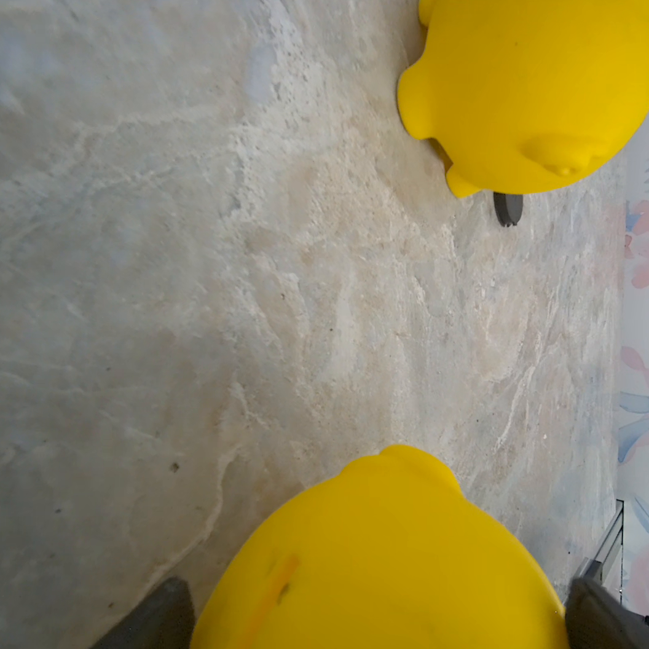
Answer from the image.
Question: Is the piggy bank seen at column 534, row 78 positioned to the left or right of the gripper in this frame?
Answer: Right.

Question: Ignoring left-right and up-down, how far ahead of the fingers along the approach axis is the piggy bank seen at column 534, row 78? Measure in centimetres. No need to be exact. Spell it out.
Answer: Twelve centimetres.

